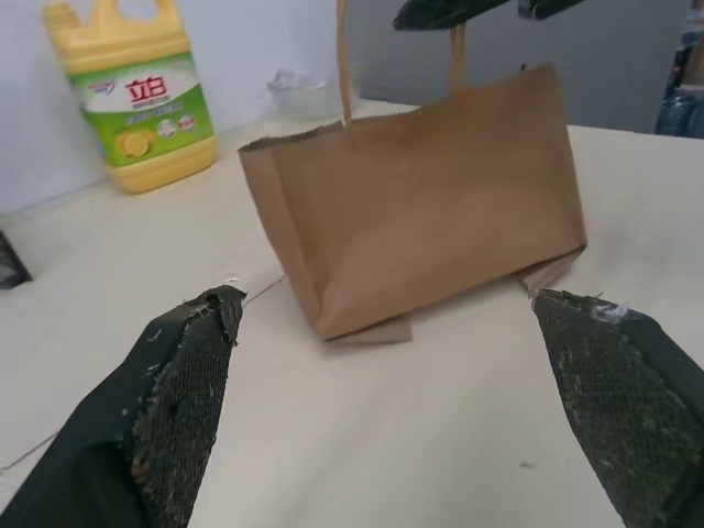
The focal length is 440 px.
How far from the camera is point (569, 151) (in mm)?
277

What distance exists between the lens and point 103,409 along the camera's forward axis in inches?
2.36

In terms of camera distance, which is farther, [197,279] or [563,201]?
[197,279]

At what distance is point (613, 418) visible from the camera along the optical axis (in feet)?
0.24

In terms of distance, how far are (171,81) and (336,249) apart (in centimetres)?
40.9

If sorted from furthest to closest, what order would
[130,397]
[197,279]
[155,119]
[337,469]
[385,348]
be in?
[155,119], [197,279], [385,348], [337,469], [130,397]

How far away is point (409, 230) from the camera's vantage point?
0.910 ft

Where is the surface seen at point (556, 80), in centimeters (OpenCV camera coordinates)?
(12.4, -11.2, 25.9)

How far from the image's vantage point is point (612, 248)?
0.36 m

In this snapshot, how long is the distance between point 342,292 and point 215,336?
0.624 feet

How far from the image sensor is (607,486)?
7.6 cm

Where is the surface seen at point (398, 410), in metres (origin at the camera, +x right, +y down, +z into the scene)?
(0.028, 0.085, 0.255)

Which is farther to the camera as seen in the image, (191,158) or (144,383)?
(191,158)

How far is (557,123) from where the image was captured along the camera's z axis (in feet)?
0.88

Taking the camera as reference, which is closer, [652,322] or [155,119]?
[652,322]

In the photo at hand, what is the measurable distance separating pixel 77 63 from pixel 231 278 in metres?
0.32

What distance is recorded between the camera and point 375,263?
0.28 meters

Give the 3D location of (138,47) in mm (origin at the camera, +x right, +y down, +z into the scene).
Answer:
(-250, -256, 506)

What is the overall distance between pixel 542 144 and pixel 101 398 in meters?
0.28

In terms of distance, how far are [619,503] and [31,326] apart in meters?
0.42

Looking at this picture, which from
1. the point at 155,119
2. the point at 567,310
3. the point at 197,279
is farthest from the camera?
the point at 155,119

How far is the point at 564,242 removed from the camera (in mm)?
298

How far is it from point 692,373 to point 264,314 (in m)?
0.30
